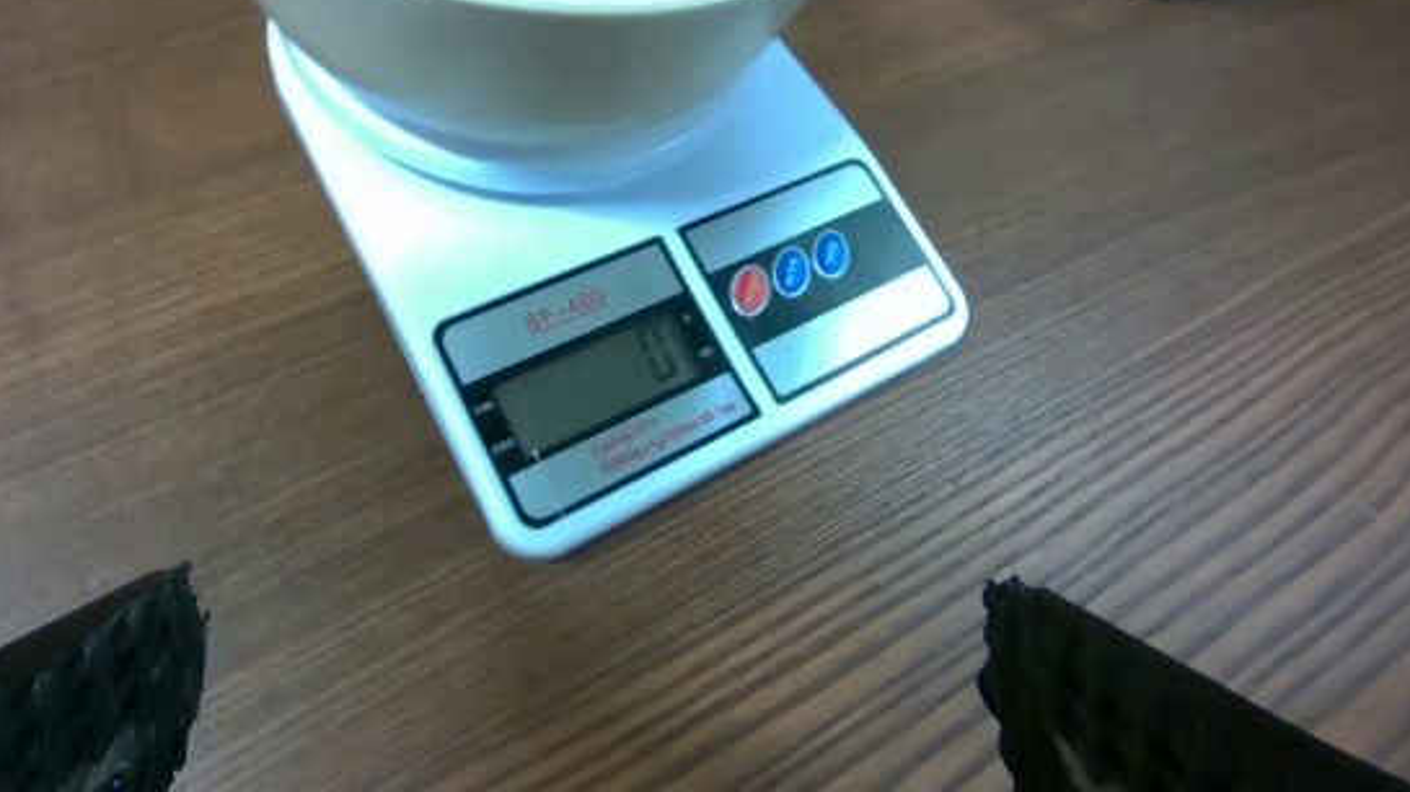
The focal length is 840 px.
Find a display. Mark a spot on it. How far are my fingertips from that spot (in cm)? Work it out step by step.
Where the fingertips would meet: pixel (603, 626), depth ≈ 9.5 cm
Display: pixel (606, 376), depth ≈ 21.3 cm
Forward = object depth − fingertip depth = 21.3 − 9.5 = 11.8 cm
Right of the fingertips ≈ 0.0 cm
Down from the fingertips ≈ -2.2 cm
Straight-line distance = √(forward² + right² + down²) = √(11.8² + 0.0² + (-2.2)²) = 12.0 cm
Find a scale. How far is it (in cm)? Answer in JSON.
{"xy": [642, 322], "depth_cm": 22.1}
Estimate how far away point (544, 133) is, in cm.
19.4
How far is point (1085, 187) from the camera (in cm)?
30.1
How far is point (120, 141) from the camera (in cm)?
24.5
